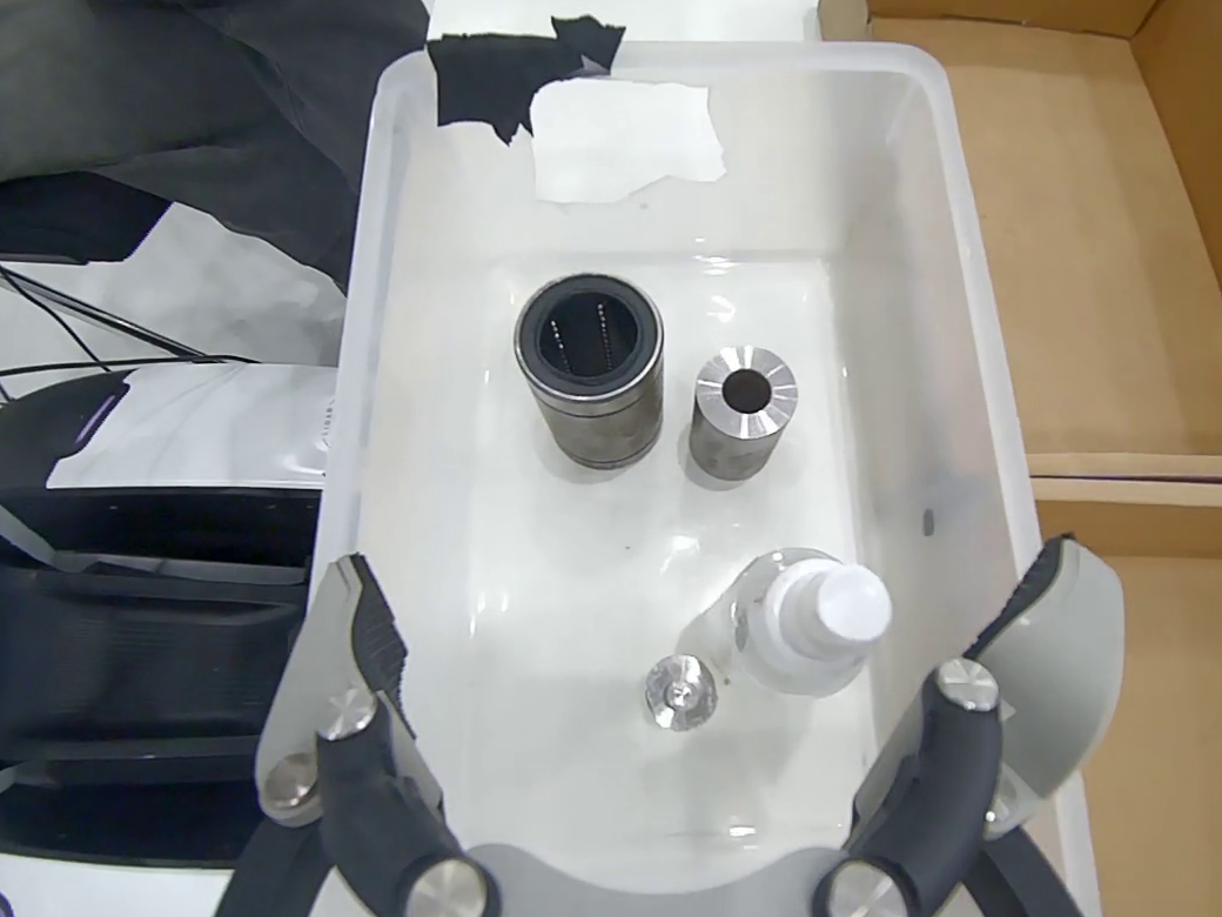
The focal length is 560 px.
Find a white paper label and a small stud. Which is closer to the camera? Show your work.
White paper label: pixel (625, 138), depth ≈ 21.6 cm
Small stud: pixel (682, 690), depth ≈ 18.5 cm
Comparison: 18.5 < 21.6
Answer: small stud
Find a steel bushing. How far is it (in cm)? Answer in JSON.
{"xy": [743, 410], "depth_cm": 21.4}
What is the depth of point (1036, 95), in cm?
30.8
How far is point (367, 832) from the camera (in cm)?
7.0
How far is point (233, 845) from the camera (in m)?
0.439
